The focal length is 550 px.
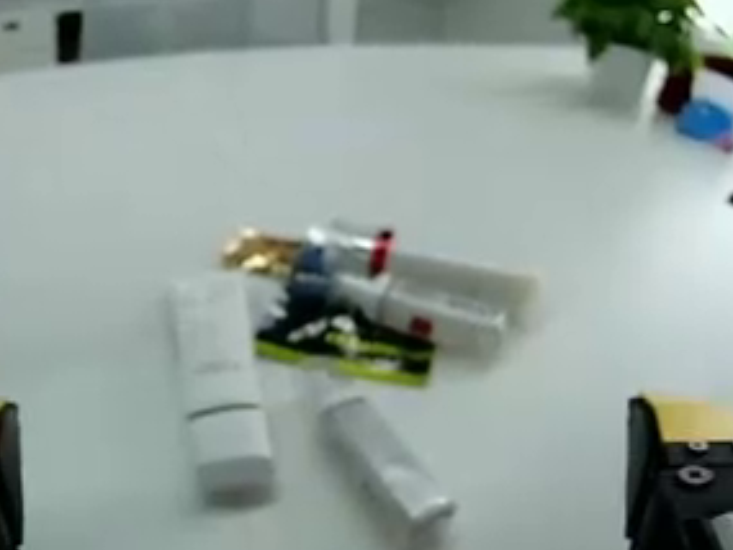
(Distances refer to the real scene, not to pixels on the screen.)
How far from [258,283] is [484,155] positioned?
0.409 meters

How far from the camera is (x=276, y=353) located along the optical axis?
35.4 cm

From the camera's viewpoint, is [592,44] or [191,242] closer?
[191,242]

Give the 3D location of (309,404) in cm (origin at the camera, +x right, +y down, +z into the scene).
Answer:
(-3.2, 7.9, 32.3)

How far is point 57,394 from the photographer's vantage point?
0.293 metres

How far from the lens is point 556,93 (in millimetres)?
1070

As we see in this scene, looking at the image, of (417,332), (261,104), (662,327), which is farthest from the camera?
(261,104)

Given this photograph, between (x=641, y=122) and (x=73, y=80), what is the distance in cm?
110.8

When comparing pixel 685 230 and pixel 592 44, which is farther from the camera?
pixel 592 44

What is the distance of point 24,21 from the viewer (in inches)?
68.15

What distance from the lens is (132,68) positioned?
96.5 cm

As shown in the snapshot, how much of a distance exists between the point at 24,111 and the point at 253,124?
37.8 cm

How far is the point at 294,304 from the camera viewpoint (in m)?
0.397

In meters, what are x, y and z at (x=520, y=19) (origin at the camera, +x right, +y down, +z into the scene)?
(0.883, -1.362, 2.683)

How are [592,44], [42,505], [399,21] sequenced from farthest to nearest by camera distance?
[399,21]
[592,44]
[42,505]

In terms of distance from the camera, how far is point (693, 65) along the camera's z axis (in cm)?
93.2

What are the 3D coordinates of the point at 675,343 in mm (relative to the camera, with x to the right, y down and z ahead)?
(252, 66, 396)

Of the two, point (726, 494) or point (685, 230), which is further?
point (685, 230)

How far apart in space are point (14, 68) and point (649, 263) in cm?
231.9

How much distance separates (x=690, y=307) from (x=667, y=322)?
0.046m

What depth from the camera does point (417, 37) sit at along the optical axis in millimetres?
3273

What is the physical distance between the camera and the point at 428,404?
0.334 metres

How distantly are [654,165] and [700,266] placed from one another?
306 mm
